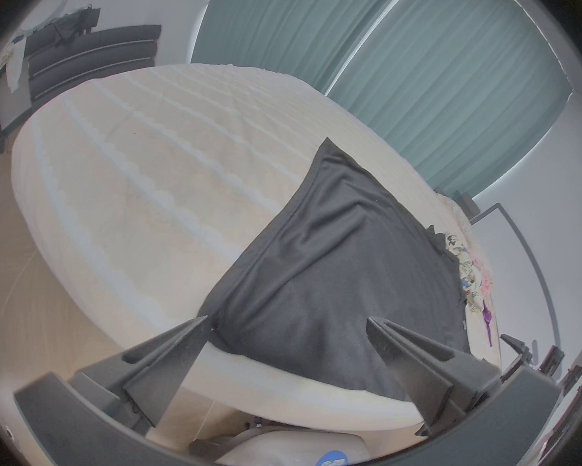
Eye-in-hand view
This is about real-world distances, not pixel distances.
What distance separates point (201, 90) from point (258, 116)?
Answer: 14.9 cm
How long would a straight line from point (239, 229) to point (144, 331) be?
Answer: 11.6 cm
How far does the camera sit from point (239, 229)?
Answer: 15.9 cm
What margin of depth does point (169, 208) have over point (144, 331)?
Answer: 5.2 cm
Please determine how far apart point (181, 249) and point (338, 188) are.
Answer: 24.3 cm
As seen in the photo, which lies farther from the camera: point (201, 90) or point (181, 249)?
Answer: point (201, 90)
